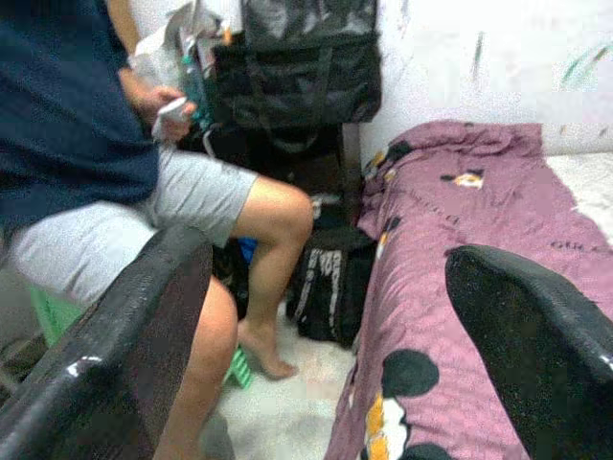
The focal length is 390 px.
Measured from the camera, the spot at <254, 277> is 877 millimeters away.
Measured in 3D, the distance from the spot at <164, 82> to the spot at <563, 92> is 1169 millimeters.
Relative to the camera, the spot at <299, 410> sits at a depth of 960 millimeters.
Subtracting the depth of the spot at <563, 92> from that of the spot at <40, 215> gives -544 millimeters.
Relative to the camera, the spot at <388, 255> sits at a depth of 855 millimeters.
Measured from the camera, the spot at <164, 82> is 1133 millimeters away.
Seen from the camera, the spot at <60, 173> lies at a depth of 606 millimeters.
